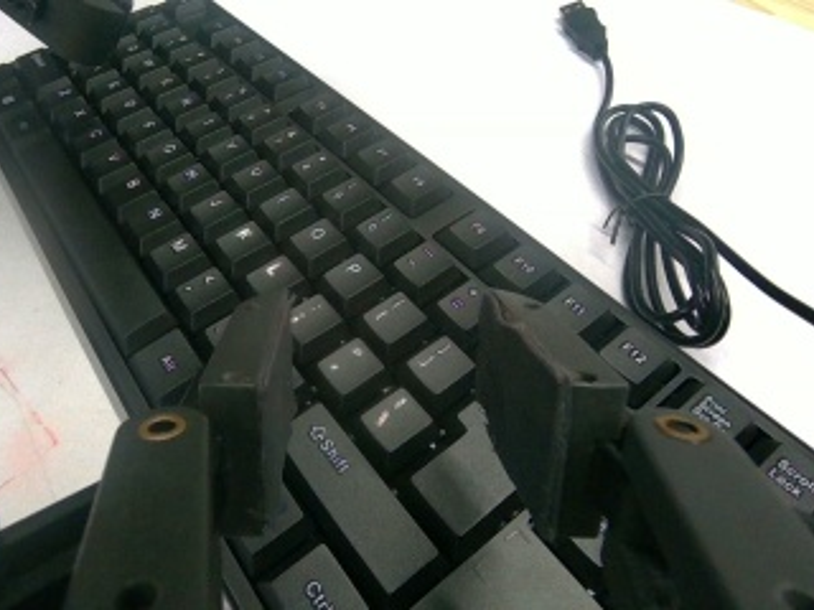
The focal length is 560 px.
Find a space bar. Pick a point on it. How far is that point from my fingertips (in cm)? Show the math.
Where the fingertips would meet: pixel (381, 336), depth ≈ 11.2 cm
Space bar: pixel (138, 318), depth ≈ 16.1 cm
Forward = object depth - fingertip depth = 16.1 - 11.2 = 4.9 cm
Right of the fingertips ≈ -6.7 cm
Down from the fingertips ≈ -0.2 cm
Straight-line distance = sqrt(forward^2 + right^2 + down^2) = sqrt(4.9^2 + (-6.7)^2 + (-0.2)^2) = 8.3 cm
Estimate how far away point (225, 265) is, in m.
0.172
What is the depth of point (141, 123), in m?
0.216
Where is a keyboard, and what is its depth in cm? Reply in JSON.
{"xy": [217, 186], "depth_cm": 19.3}
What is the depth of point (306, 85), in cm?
22.9
